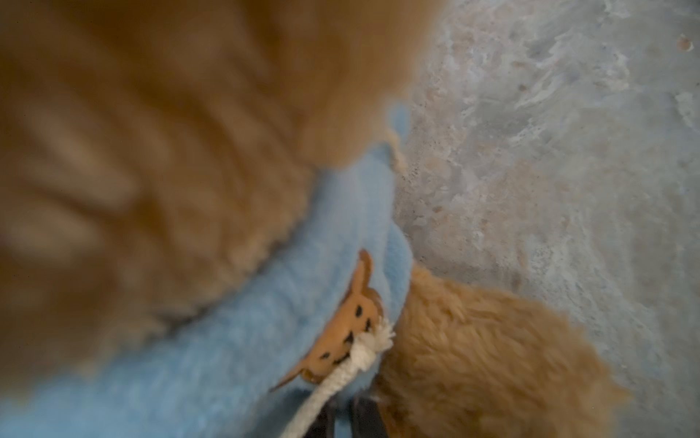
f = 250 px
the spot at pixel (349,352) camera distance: 80 millimetres.
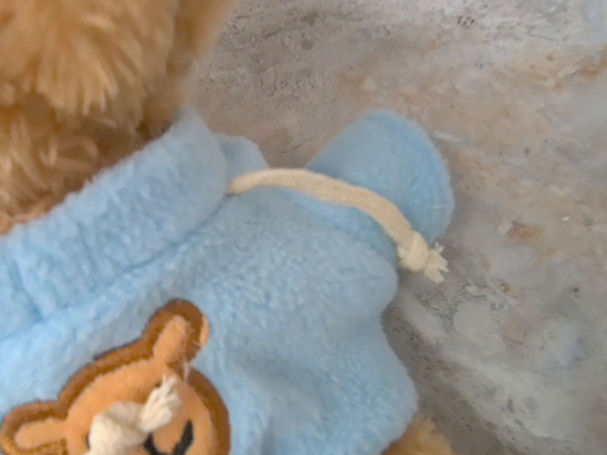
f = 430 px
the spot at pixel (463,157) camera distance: 185 millimetres.
